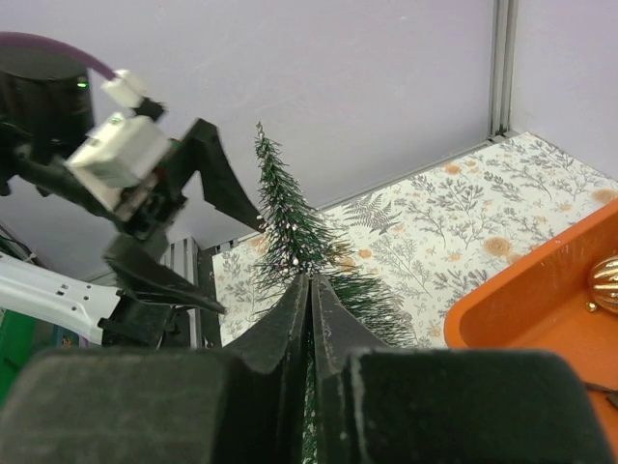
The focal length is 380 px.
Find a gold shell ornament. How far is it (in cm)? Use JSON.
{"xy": [603, 275], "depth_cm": 43.8}
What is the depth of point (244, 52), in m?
0.63
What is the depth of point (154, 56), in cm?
59.8
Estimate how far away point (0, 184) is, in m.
0.32
